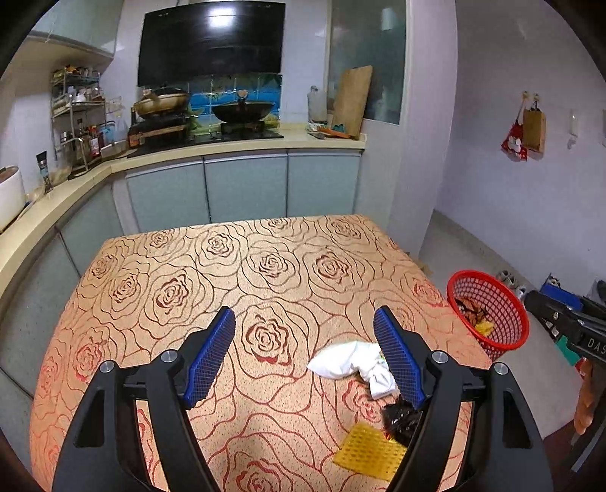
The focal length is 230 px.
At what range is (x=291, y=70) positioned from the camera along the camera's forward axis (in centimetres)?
116.3

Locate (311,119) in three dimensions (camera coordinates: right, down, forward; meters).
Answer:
(0.057, -0.875, 1.366)

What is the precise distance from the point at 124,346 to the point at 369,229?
50.4cm

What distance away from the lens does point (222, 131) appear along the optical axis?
106.5cm

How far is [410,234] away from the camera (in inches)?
44.10

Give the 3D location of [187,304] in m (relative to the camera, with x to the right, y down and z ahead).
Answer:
(-0.164, 0.075, 0.299)

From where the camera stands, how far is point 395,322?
9.7 cm

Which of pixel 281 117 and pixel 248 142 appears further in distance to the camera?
pixel 281 117

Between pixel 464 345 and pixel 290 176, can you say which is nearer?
pixel 464 345

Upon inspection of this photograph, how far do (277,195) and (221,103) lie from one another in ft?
2.499

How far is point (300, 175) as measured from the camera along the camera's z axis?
1.034 metres

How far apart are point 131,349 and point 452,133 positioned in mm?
2631

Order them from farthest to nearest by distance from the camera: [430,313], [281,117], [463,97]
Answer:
[463,97] > [281,117] > [430,313]

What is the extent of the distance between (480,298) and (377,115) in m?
0.897

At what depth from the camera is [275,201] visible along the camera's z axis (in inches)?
41.97

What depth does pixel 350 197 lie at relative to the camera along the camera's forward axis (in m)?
1.197

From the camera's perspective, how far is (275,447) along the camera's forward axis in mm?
159

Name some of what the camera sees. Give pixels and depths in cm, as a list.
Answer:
- rose-patterned table [265, 271]: 36.8 cm
- crumpled white tissue [353, 362]: 21.8 cm
- kitchen counter [227, 148]: 85.9 cm
- black wrapper [401, 416]: 16.3 cm
